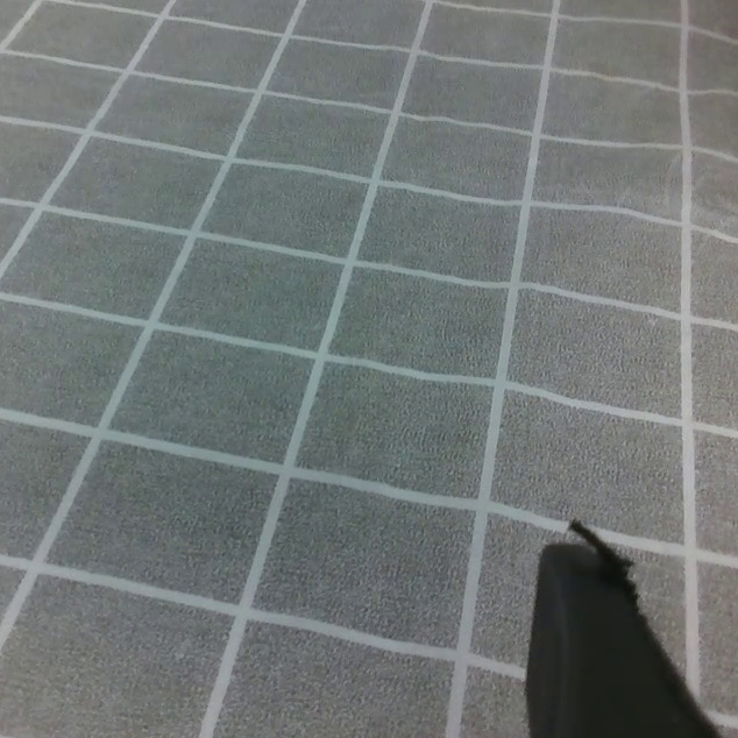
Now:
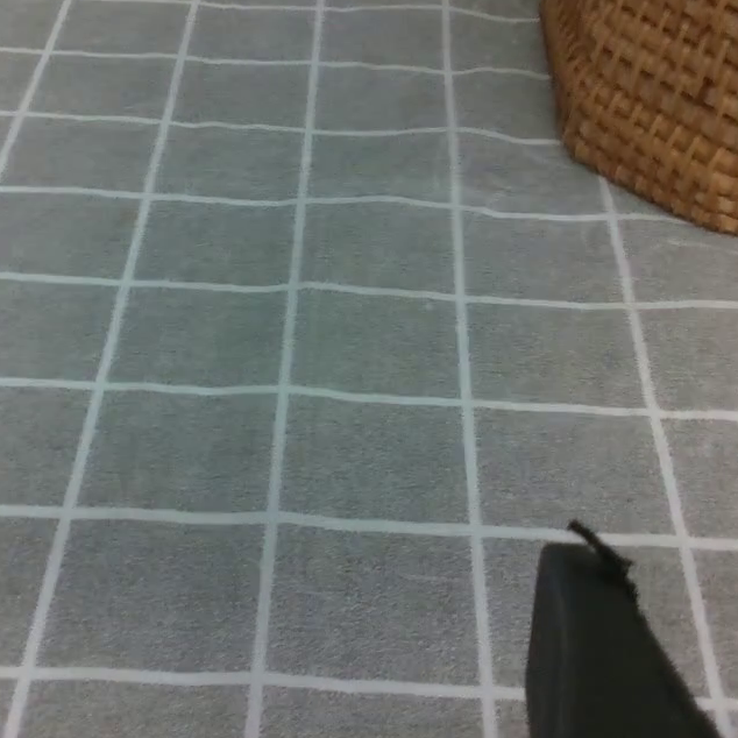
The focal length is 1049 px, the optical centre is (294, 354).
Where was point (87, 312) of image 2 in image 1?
[313, 285]
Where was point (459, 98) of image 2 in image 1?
[694, 117]
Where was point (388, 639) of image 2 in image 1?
hidden
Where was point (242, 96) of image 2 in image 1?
[474, 95]
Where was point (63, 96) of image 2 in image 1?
[299, 78]
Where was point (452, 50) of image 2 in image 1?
[688, 69]
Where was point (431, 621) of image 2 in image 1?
hidden
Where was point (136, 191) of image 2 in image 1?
[365, 176]
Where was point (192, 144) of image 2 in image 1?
[420, 137]
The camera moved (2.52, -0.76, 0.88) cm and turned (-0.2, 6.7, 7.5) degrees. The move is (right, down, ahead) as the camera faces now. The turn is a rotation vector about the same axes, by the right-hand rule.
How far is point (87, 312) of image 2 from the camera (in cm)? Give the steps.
Match in image 1: (313, 285)
Lens distortion: small
With the camera's turn undone = (313, 285) rotated by (0.2, -6.7, -7.5) degrees = (181, 287)
Parallax in x = 181 - 87 = 94 px
Pixels from centre = 181 - 294 = -113 px
Depth = (focal length * move right - pixels from centre * move ahead) / parallax = (1049 * 2.52 - (-113) * 0.88) / 94 = (2643.48 - (-99.44)) / 94 = 2742.92 / 94 = 29.2 cm
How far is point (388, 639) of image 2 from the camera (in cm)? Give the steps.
Match in image 1: hidden, so can't triangulate
Depth by eye ~ 22.8 cm
